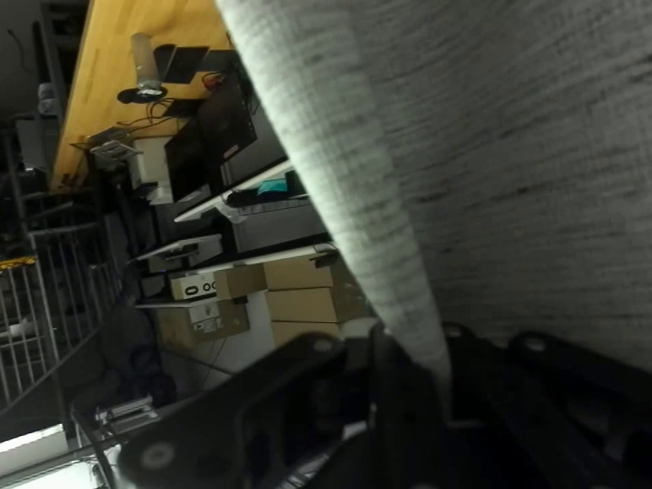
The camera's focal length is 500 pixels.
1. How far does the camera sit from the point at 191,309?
~3.03 m
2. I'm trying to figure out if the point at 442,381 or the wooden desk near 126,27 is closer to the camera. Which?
The point at 442,381
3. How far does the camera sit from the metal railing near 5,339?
~3.77 m
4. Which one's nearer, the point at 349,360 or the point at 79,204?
The point at 349,360
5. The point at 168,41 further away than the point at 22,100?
No
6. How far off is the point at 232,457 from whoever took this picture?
~0.09 m
